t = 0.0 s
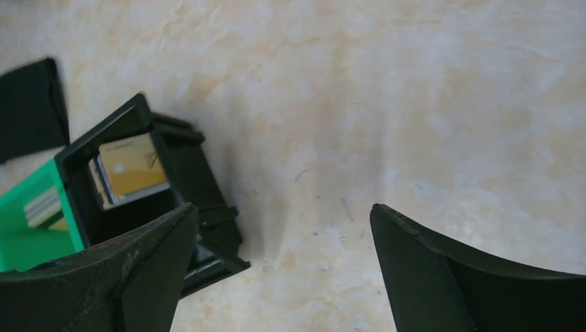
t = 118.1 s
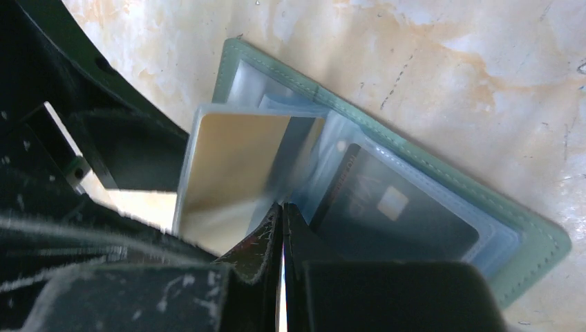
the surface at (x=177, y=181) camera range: 14.5 cm
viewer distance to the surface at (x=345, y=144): 12.7 cm
